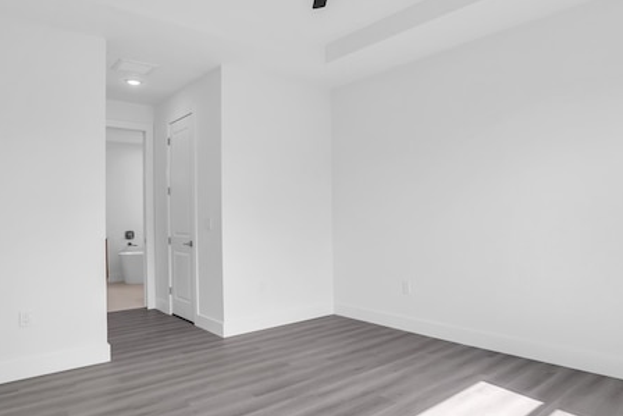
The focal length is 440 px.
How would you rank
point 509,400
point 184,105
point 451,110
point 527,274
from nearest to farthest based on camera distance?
point 509,400 → point 527,274 → point 451,110 → point 184,105

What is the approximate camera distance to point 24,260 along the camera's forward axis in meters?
3.49

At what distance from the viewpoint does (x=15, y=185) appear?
3482 millimetres

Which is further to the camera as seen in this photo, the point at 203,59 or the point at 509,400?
the point at 203,59

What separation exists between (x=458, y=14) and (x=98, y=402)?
371 centimetres

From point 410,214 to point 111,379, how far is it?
9.73ft

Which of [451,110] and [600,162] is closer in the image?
[600,162]

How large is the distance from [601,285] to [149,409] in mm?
3170

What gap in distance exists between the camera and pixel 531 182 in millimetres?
3421

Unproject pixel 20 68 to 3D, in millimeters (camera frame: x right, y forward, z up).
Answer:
(-2157, 3552, 1030)

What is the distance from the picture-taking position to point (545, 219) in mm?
3326

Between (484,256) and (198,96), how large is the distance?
3431mm

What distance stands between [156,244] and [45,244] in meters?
2.42

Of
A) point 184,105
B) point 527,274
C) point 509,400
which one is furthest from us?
point 184,105

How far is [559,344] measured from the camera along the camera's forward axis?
10.6 feet

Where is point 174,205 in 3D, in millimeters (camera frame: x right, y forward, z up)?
(-1644, 5532, 24)

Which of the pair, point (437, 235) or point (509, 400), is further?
point (437, 235)

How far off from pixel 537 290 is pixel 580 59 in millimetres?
1787

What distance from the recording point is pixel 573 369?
3.09 m

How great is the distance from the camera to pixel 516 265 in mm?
3512

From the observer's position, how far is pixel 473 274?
12.6 feet

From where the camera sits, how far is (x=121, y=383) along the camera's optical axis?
3253 mm

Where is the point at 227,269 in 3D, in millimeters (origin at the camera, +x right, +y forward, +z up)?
(-829, 4482, -619)
